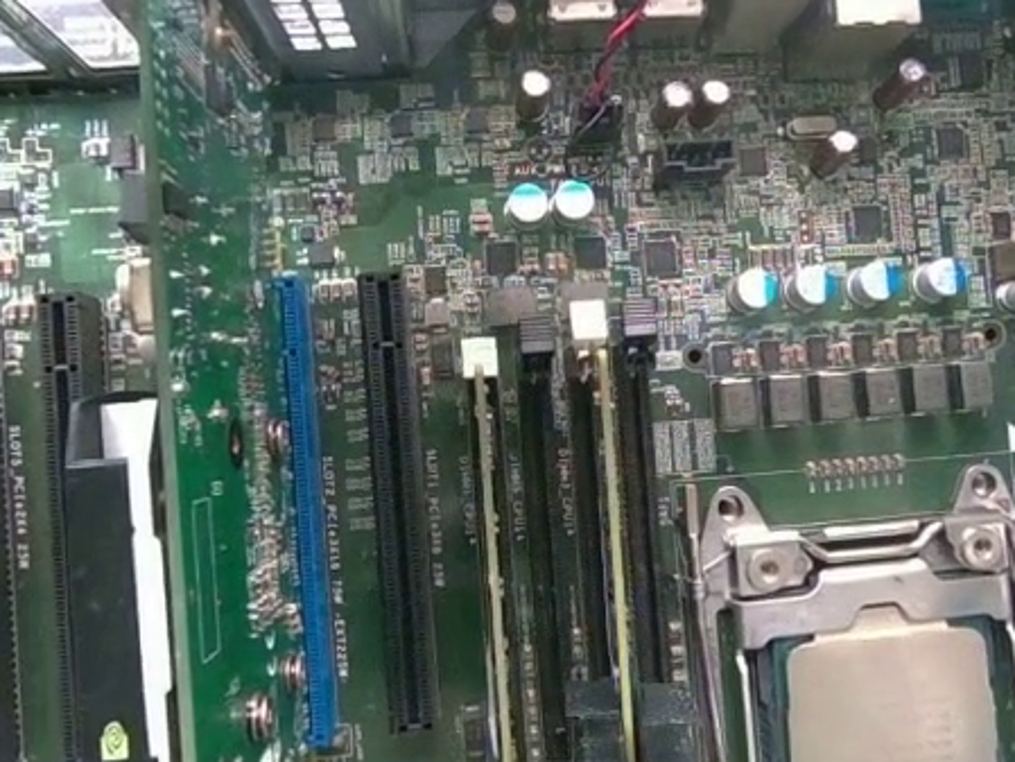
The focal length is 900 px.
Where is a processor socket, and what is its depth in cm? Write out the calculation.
Position in the image: (903, 693)
Edges: (787, 711), (995, 709)
Apparent span = sqrt((995 - 787)**2 + (711 - 709)**2) = 208 px
Physical span ~ 4.4 cm
Distance = focal length * physical span / apparent span = 900 * 4.4 / 208 = 19.0 cm
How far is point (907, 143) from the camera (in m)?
0.196
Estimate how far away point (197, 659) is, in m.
0.113
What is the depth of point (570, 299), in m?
0.183
